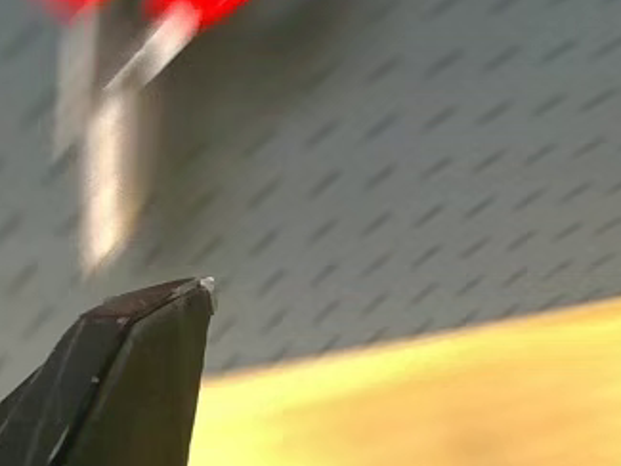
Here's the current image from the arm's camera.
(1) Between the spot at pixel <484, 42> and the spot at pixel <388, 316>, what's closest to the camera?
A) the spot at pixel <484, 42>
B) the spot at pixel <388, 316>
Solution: A
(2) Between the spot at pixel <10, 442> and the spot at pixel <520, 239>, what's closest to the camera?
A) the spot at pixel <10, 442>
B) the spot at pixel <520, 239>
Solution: A
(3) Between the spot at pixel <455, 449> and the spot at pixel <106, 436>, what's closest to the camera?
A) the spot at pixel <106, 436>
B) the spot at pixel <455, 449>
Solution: A
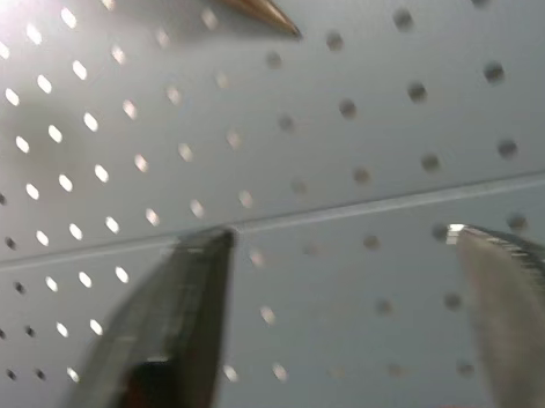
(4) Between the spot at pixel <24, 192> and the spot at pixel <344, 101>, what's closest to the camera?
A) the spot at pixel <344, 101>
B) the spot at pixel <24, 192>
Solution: A
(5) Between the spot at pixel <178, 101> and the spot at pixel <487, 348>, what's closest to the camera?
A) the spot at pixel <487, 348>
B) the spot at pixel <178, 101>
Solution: A
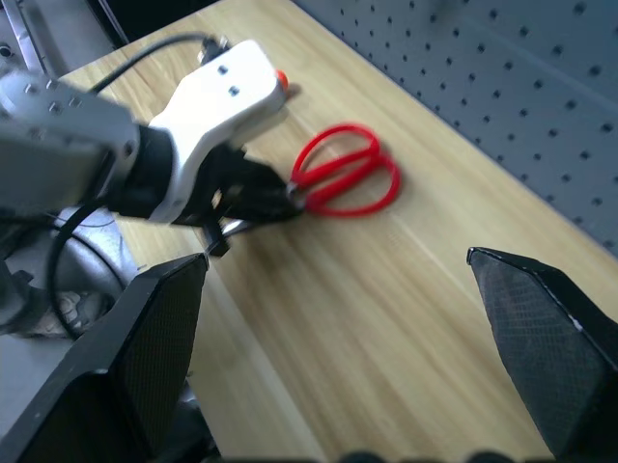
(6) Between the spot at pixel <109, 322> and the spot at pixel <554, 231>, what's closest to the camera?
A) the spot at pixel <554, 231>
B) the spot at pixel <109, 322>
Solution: B
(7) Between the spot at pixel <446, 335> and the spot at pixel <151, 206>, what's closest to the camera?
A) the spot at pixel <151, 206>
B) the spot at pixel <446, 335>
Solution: A
